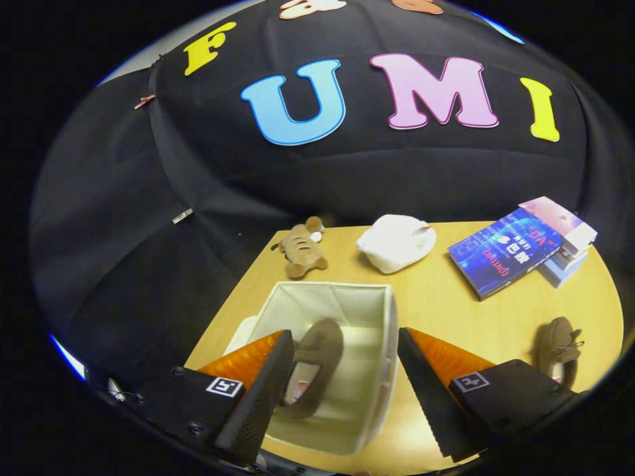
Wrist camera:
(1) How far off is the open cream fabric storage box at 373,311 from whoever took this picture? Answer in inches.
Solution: 12.2 inches or so.
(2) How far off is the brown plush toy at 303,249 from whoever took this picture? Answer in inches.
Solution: 23.1 inches or so.
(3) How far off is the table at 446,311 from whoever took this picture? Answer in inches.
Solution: 14.0 inches or so.
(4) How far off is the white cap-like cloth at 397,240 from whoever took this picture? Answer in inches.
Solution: 17.2 inches or so.
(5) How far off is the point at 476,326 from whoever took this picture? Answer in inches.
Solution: 11.6 inches or so.
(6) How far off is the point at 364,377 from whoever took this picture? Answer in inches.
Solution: 11.5 inches or so.
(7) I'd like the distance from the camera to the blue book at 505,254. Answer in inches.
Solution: I'd say 13.2 inches.
